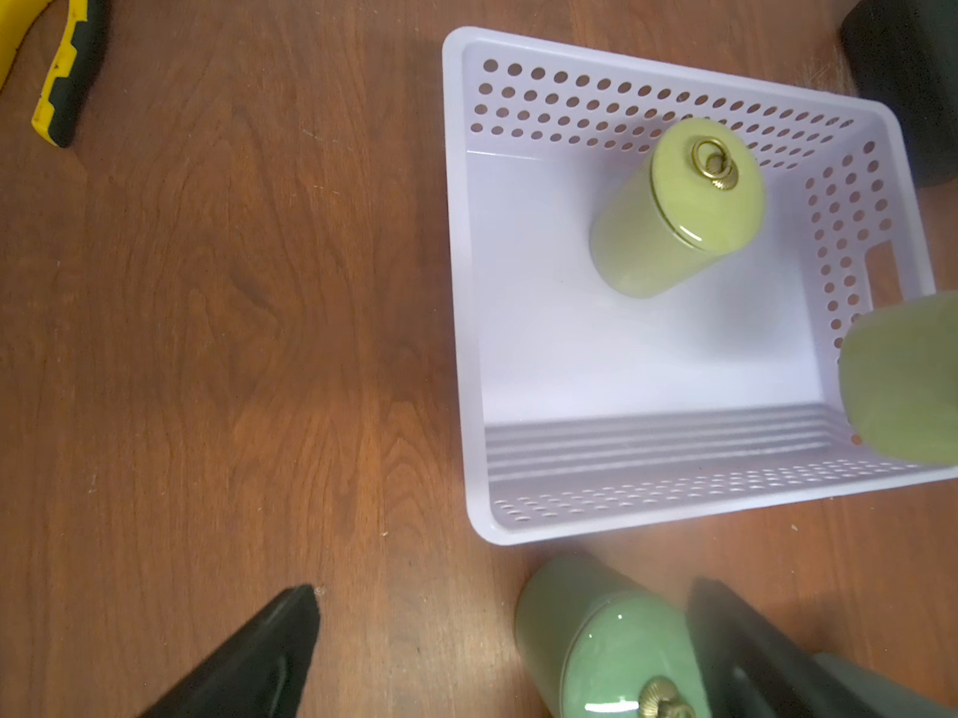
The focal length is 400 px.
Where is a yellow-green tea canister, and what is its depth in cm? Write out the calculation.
Pixel: (684, 213)
Edge pixels: (631, 176), (727, 254)
Span in the image = √((727 - 631)² + (254 - 176)²) = 124 px
Real span ≈ 7.3 cm
Depth = focal length × real span / span in the image = 400 × 7.3 / 124 = 23.5 cm
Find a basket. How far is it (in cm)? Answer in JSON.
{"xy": [656, 410], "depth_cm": 30.6}
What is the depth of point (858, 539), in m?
0.34
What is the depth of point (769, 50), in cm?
40.0
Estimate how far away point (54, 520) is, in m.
0.21
